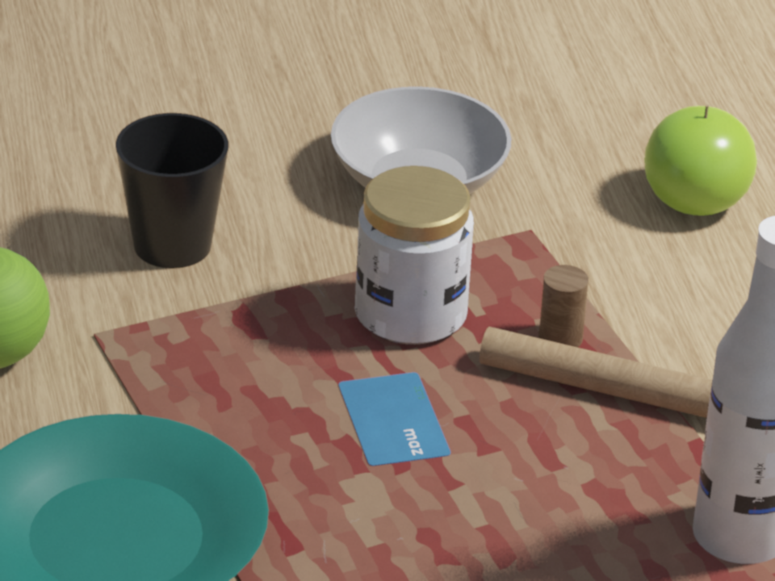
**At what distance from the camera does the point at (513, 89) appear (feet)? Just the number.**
8

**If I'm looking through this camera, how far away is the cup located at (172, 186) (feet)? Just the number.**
7

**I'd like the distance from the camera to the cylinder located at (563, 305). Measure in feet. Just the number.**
7

